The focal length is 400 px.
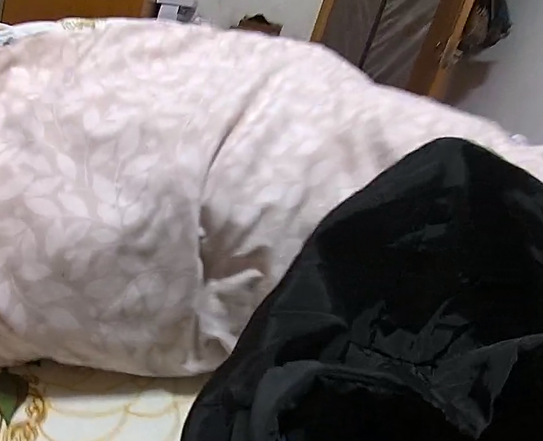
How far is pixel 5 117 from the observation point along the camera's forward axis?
0.916 feet

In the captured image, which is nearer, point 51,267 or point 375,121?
point 51,267

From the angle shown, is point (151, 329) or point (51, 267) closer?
point (51, 267)

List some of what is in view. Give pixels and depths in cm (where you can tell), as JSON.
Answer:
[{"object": "puffy pink leaf-patterned duvet", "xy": [33, 238], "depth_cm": 24.2}, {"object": "black jacket", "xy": [452, 341]}]

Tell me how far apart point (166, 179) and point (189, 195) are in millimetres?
21

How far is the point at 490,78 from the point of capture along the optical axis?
6.801ft

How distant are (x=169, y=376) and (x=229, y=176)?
0.617 ft

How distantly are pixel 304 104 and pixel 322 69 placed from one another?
9.8 centimetres

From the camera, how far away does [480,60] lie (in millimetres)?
2186

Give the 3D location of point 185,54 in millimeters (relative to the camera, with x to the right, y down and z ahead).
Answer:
(-88, -182, 393)

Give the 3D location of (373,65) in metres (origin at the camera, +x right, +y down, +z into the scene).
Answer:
(0.736, -1.183, 2.730)

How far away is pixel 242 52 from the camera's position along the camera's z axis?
436mm

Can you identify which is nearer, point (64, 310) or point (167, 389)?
point (64, 310)

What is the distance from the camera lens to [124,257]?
26.5 centimetres

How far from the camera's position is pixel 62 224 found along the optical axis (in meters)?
0.250

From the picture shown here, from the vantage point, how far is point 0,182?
0.246 meters

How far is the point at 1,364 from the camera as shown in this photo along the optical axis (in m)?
0.271

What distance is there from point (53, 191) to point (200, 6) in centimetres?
238.4
